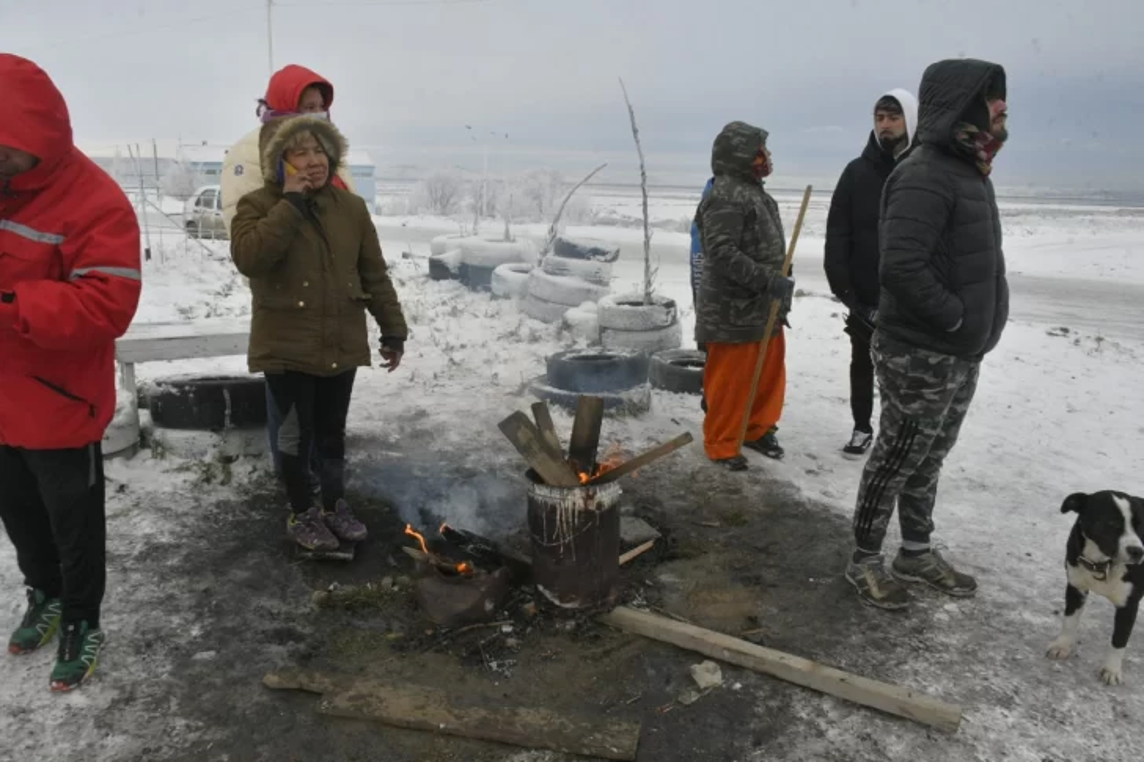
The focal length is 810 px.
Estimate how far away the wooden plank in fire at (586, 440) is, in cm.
379.3
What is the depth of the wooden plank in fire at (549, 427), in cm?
395.7
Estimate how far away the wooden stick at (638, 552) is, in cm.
423.8
